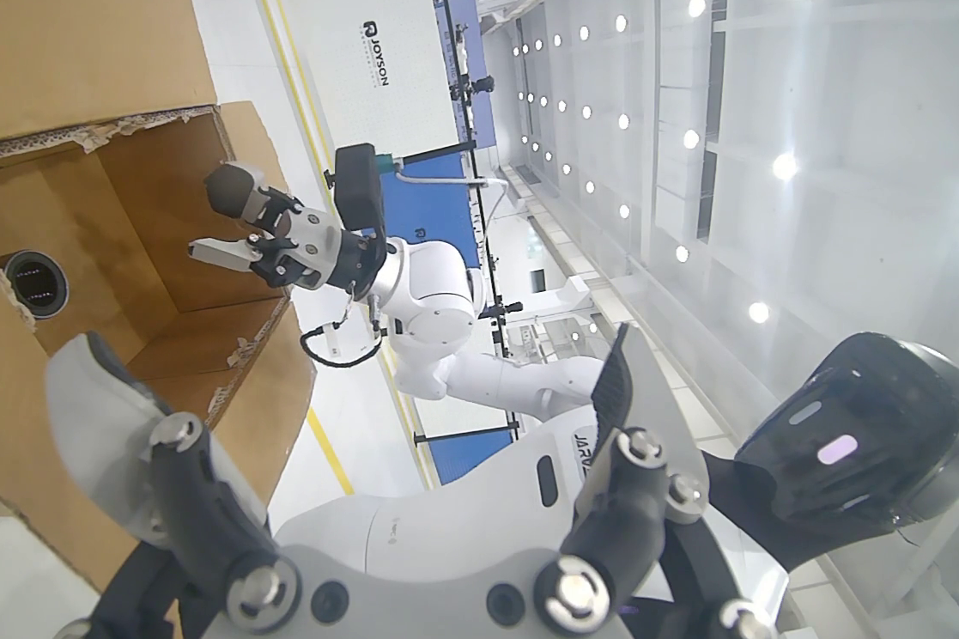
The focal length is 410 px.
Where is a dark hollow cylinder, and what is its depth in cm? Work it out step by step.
Position in the image: (38, 281)
Edge pixels: (22, 251), (55, 315)
Size in pixels = sqrt((55 - 22)^2 + (315 - 251)^2) = 72 px
Real size: about 5.0 cm
Distance from the camera = focal length * real size / size in pixels = 410 * 5.0 / 72 = 28.5 cm
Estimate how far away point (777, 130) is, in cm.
401.4
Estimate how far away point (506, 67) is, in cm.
751.6
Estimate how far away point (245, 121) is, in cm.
47.1
